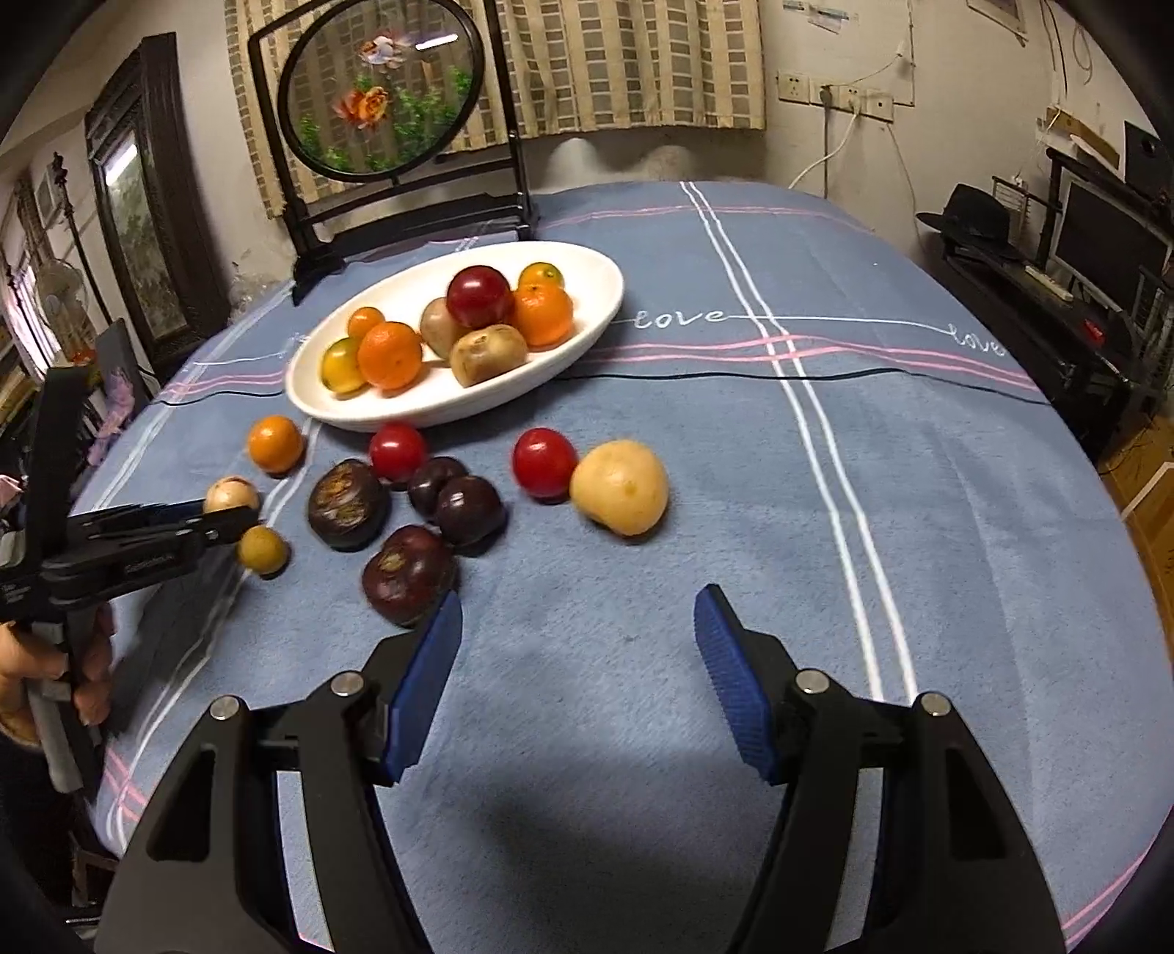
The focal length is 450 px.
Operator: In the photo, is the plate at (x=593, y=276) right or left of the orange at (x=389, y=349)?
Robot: Right
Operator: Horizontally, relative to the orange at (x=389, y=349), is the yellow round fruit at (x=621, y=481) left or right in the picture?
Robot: Right
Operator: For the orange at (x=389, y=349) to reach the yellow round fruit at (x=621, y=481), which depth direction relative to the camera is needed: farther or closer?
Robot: Closer
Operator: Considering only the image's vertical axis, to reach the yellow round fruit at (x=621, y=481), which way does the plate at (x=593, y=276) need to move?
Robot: Down
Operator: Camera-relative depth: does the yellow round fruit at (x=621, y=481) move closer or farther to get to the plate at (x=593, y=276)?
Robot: Farther
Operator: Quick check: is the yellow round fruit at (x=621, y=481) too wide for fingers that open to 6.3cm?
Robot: No
